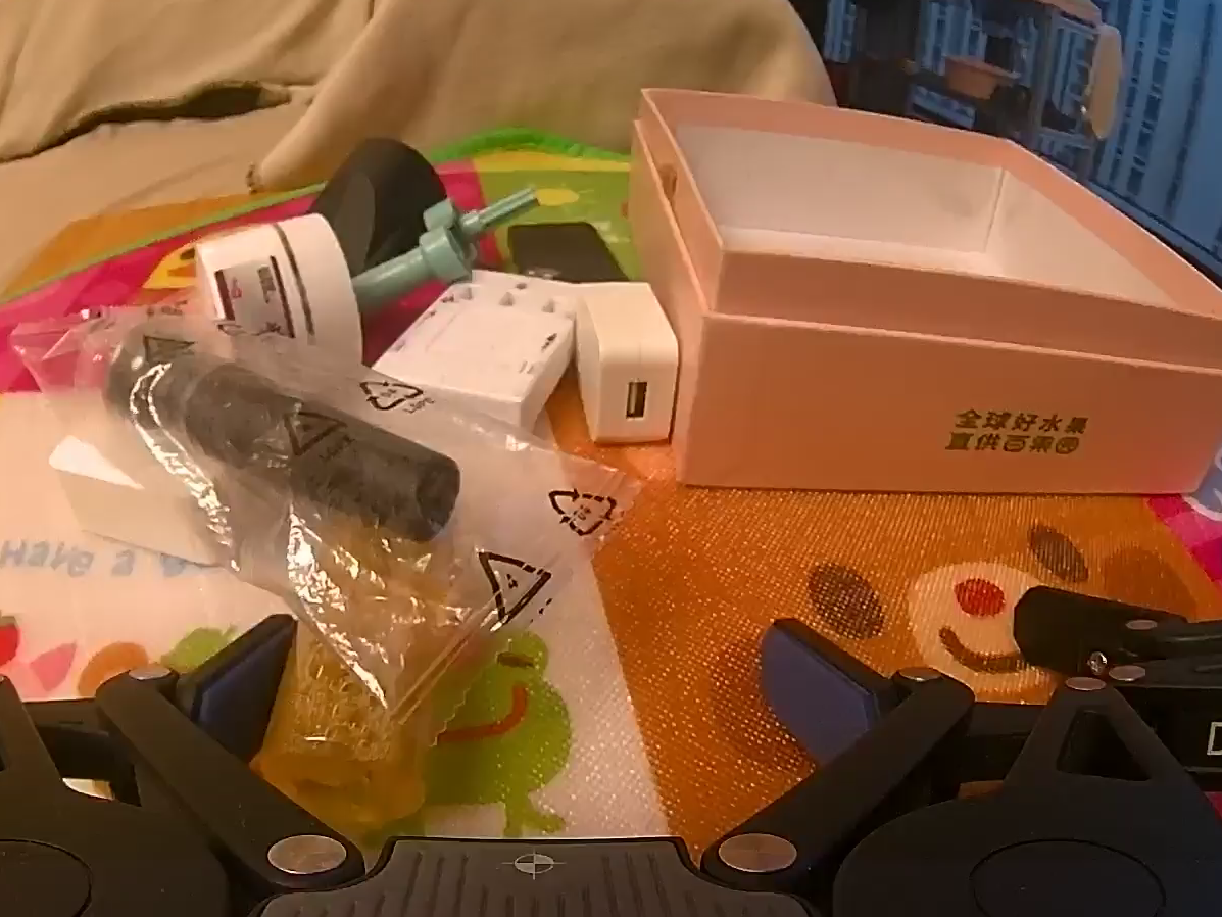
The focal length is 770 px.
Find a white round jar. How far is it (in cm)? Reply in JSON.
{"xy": [285, 278], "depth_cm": 20.1}
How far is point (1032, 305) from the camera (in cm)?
16.1
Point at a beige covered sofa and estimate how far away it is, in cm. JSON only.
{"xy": [119, 40], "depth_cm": 81.5}
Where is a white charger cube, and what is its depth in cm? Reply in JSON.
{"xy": [625, 377], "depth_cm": 20.0}
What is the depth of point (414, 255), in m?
0.259
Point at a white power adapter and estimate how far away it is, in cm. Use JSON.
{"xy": [479, 349], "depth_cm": 22.3}
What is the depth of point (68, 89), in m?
0.828
